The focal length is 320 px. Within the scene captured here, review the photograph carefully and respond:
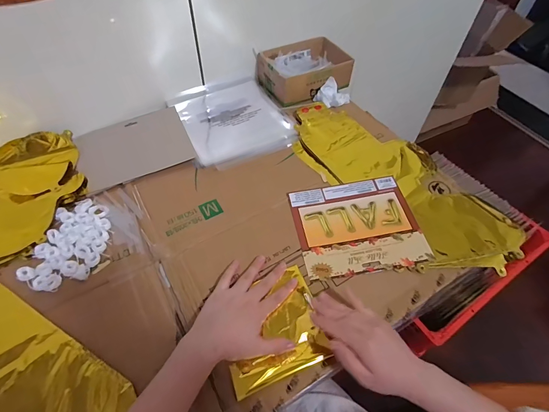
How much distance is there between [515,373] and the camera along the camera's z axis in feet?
3.767

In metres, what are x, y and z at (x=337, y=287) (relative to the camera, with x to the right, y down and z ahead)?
(0.089, 0.115, 0.473)

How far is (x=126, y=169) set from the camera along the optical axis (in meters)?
0.644

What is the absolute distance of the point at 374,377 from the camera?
1.215 ft

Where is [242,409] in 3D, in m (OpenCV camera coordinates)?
(-0.038, 0.233, 0.387)

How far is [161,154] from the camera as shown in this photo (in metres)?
0.669

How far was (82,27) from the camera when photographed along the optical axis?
0.534 m

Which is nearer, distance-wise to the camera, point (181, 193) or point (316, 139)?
point (181, 193)

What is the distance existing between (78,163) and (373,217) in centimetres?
54.4

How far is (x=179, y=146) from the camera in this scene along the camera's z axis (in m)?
0.675

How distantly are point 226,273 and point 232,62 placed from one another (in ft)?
1.590

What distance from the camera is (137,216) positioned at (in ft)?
1.719

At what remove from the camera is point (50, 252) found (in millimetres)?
476

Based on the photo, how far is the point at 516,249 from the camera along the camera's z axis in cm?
51.3

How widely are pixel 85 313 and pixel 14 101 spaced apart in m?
0.391

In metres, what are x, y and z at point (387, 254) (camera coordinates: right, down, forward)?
(0.170, 0.072, 0.502)

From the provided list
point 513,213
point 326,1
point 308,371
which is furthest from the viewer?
point 326,1

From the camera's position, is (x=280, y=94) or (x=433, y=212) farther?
(x=280, y=94)

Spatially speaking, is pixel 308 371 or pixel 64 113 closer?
pixel 308 371

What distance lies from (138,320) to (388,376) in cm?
31.6

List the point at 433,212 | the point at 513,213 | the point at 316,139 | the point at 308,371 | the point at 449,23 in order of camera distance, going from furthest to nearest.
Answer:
the point at 449,23 > the point at 513,213 > the point at 316,139 > the point at 433,212 > the point at 308,371

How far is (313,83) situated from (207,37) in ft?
0.792

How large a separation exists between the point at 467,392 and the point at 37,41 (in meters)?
0.780
